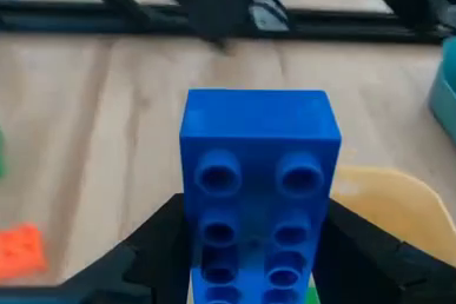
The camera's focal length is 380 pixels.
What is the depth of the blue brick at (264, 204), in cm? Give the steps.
Physical size ~ 3.2 cm
Opposite edges: (185, 203), (327, 205)
Apparent size = sqrt((327 - 185)**2 + (205 - 203)**2) = 142 px
Depth = focal length * physical size / apparent size = 380 * 3.2 / 142 = 8.6 cm
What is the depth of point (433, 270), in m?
0.06
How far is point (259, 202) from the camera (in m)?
0.09
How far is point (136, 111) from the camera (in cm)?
43.5
